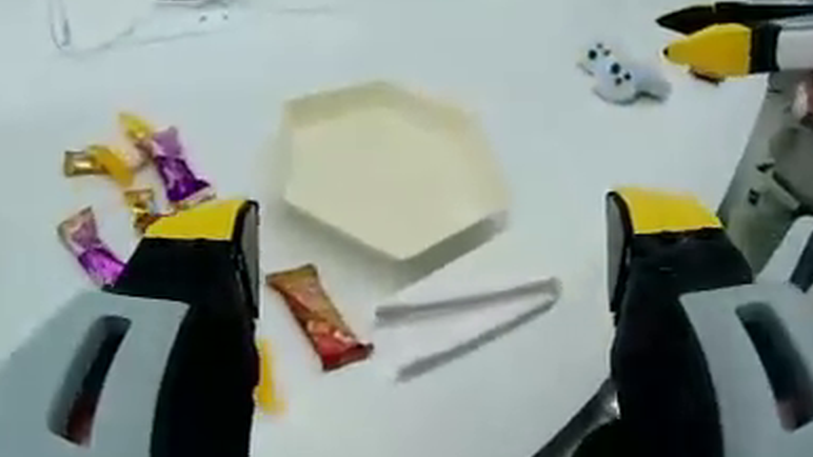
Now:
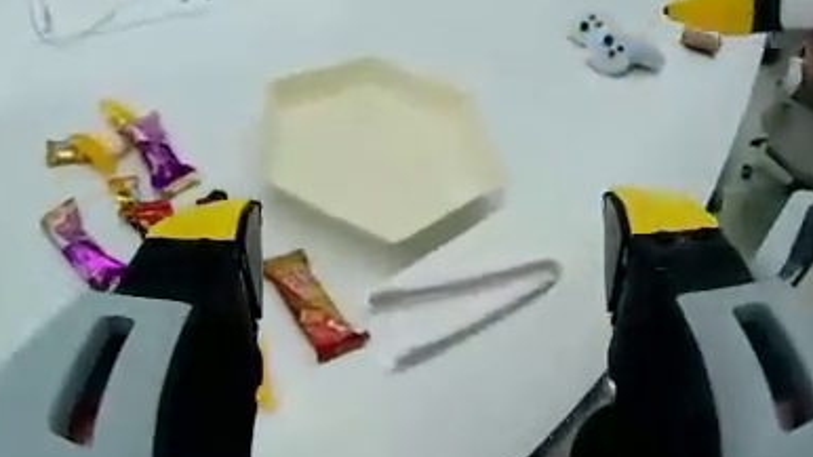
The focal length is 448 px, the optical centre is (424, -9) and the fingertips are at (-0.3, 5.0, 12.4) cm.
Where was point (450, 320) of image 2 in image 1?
[453, 334]
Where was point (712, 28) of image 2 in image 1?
[713, 67]
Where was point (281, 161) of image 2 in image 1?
[294, 179]
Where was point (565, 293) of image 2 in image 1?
[565, 312]
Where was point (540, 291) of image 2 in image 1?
[541, 310]
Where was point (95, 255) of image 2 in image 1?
[109, 263]
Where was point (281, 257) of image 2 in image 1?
[290, 271]
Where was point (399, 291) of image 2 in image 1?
[404, 306]
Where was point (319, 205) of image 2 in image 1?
[330, 222]
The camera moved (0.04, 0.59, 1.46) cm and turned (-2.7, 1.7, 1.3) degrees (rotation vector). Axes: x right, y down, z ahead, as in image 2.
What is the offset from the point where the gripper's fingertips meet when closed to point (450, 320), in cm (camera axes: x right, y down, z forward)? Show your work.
In image 1: (453, 334)
Lens distortion: too large to triangulate
Depth ≈ 24.1 cm
Right of the camera ≈ 1.7 cm
Down from the camera ≈ 22.0 cm
Offset = (right, down, depth) − fingertips = (1.7, 22.0, 24.1) − (-0.3, 5.0, 12.4) = (2.0, 17.0, 11.7) cm
Would closing now pinch that exact spot? no
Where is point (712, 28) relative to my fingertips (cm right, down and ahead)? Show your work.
In image 1: (713, 67)
Lens distortion: too large to triangulate
Depth ≈ 20.1 cm
Right of the camera ≈ 15.3 cm
Down from the camera ≈ 1.9 cm
Offset = (right, down, depth) − fingertips = (15.3, 1.9, 20.1) − (-0.3, 5.0, 12.4) = (15.6, -3.1, 7.7) cm
Would closing now pinch that exact spot? no
